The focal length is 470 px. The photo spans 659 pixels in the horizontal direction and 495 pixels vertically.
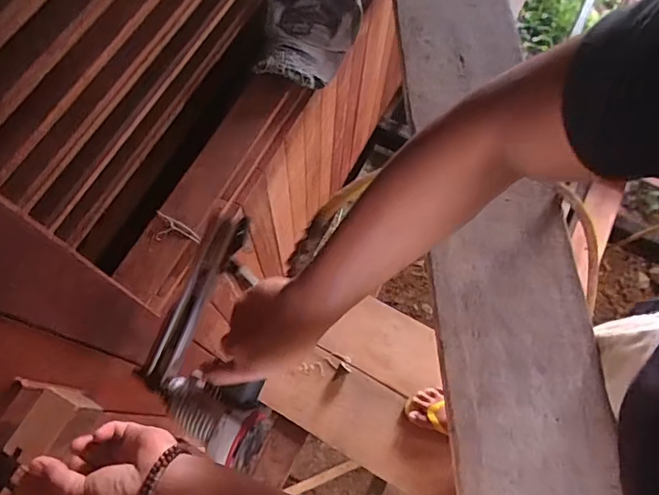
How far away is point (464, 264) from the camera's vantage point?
0.63 m

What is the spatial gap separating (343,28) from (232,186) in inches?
13.06

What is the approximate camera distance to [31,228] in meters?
0.32

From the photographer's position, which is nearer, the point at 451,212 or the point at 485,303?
the point at 451,212

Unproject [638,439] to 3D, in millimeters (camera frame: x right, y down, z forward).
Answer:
(213, 133, 343)

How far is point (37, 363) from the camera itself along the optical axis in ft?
1.32

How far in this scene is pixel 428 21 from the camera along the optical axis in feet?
2.52

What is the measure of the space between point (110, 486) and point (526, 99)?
414mm

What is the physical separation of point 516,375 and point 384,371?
26.18 inches

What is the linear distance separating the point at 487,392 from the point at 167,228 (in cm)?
46.7

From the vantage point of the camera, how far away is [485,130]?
337 mm

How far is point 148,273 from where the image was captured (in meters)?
0.63

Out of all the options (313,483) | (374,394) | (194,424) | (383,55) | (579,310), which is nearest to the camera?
(194,424)

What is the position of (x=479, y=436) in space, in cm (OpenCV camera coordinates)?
(16.9, 21.5, 55.0)

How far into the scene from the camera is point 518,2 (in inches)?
81.38

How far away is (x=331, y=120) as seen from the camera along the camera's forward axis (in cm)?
94.7

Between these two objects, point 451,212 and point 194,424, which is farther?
point 194,424

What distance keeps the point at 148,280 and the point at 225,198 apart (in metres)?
0.16

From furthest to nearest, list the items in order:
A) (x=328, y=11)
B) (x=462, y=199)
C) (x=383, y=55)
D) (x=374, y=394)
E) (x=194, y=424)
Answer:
(x=374, y=394) > (x=383, y=55) > (x=328, y=11) > (x=194, y=424) > (x=462, y=199)

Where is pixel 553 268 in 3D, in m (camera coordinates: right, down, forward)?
(0.289, 0.026, 0.630)

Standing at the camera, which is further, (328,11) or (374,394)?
(374,394)

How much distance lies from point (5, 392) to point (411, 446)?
1.00 meters

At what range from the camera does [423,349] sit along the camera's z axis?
4.022 feet
